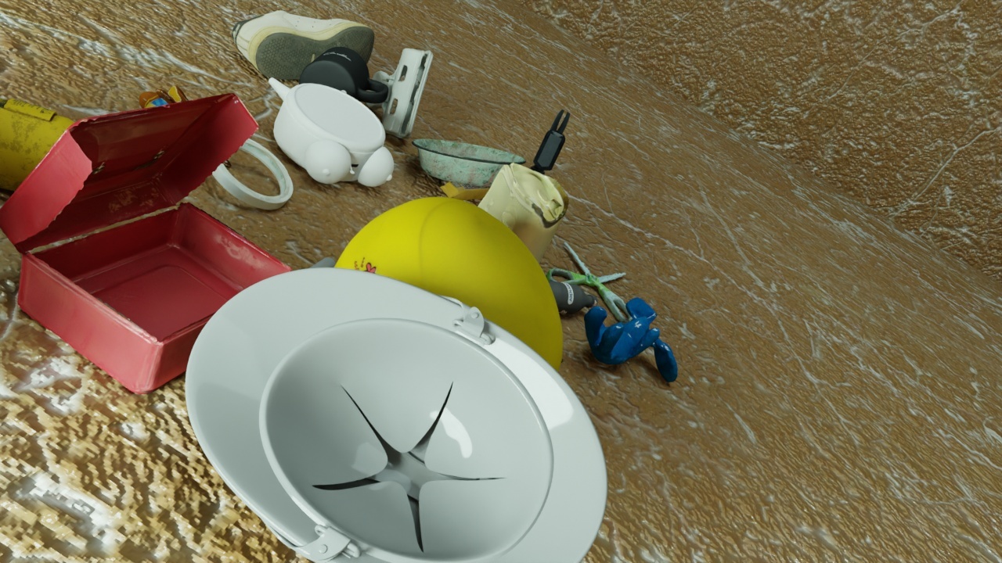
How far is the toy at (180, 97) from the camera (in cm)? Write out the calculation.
Edges: (138, 97), (229, 162)
Real span across the view ≈ 11.8 cm
Apparent span = √((229 - 138)² + (162 - 97)²) = 112 px
Focal length ≈ 720 px
Distance from the camera = focal length · real span / apparent span = 720 · 11.8 / 112 = 75.9 cm
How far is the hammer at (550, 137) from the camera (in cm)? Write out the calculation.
Edges: (567, 112), (539, 172)
Real span across the view ≈ 9.3 cm
Apparent span = √((567 - 539)² + (172 - 112)²) = 66 px
Distance from the camera = focal length · real span / apparent span = 720 · 9.3 / 66 = 101.5 cm
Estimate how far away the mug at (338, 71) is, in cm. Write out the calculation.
Edges: (303, 69), (388, 95)
Real span across the view ≈ 12.4 cm
Apparent span = √((388 - 303)² + (95 - 69)²) = 89 px
Distance from the camera = focal length · real span / apparent span = 720 · 12.4 / 89 = 100.3 cm
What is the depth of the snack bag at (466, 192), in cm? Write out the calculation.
Edges: (440, 188), (485, 194)
Real span across the view ≈ 6.4 cm
Apparent span = √((485 - 440)² + (194 - 188)²) = 45 px
Distance from the camera = focal length · real span / apparent span = 720 · 6.4 / 45 = 102.4 cm
